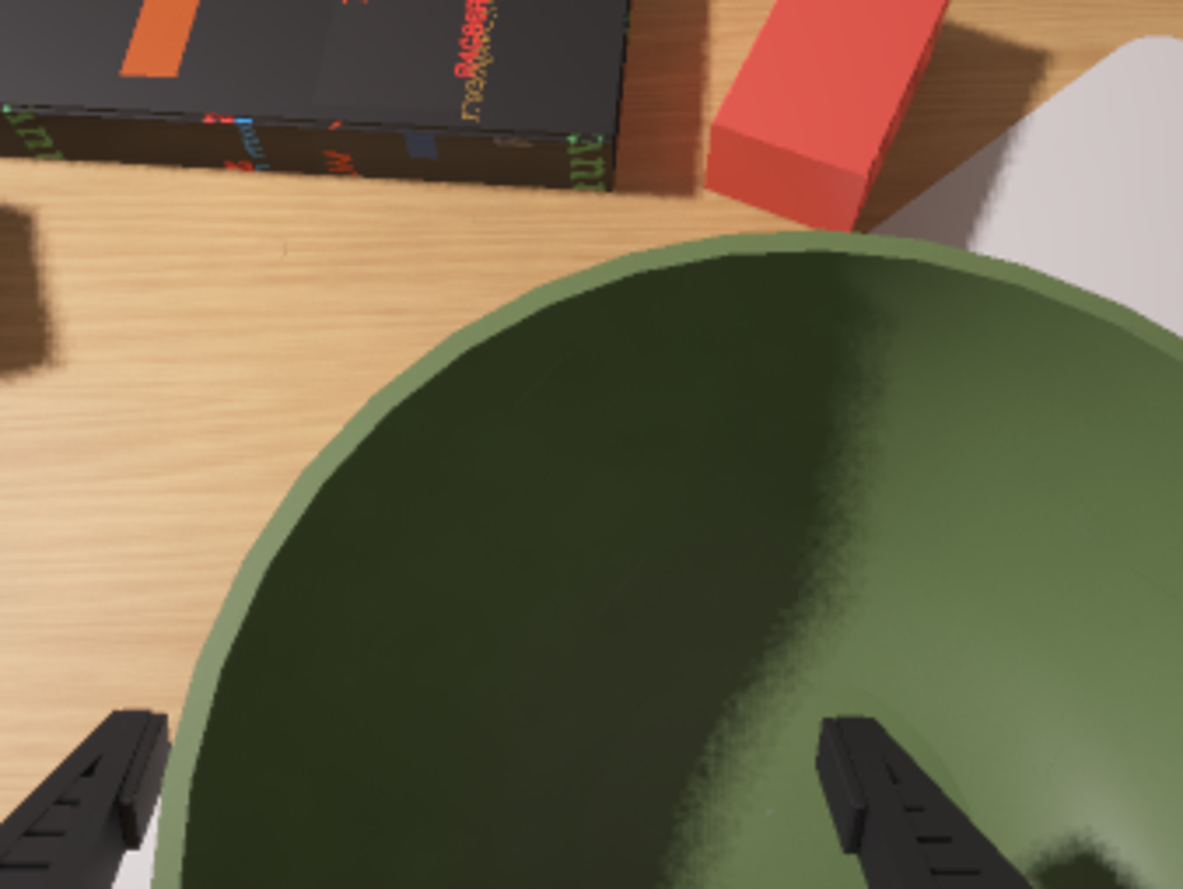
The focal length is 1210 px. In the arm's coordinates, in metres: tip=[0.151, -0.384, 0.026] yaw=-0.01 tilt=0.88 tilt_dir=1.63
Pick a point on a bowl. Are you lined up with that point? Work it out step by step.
Bowl: at (624, 831)
Spot straight below the gripper: (516, 774)
Offset right in the picture ≈ 0.015 m
Offset up in the picture ≈ -0.008 m
Picture right, in the arm's axes = (cos(yaw), sin(yaw)) = (cos(-0.01), sin(-0.01)) = (1.000, -0.010)
Picture up, in the arm's axes = (-sin(yaw), cos(yaw)) = (0.010, 1.000)
Move = offset right × picture right + offset up × picture up = 0.015 × (1.000, -0.010) + (-0.008) × (0.010, 1.000) = (0.015, -0.008) m
Target = tip + move = (0.151, -0.384) + (0.015, -0.008) = (0.166, -0.392) m
Distance to move = √(0.015² + (-0.008)²) = 0.017 m
Lined up (within 0.02 m)? 0.017 < 0.02, so yes
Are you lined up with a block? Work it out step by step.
Block: at (827, 82)
Spot straight below the gripper: (516, 774)
Offset right in the picture ≈ 0.054 m
Offset up in the picture ≈ 0.112 m
Picture right, in the arm's axes = (cos(yaw), sin(yaw)) = (cos(-0.01), sin(-0.01)) = (1.000, -0.010)
Picture up, in the arm's axes = (-sin(yaw), cos(yaw)) = (0.010, 1.000)
Move = offset right × picture right + offset up × picture up = 0.054 × (1.000, -0.010) + 0.112 × (0.010, 1.000) = (0.055, 0.111) m
Target = tip + move = (0.151, -0.384) + (0.055, 0.111) = (0.206, -0.273) m
Distance to move = √(0.055² + 0.111²) = 0.124 m
Lined up (within 0.02 m)? 0.124 ≥ 0.02, so no
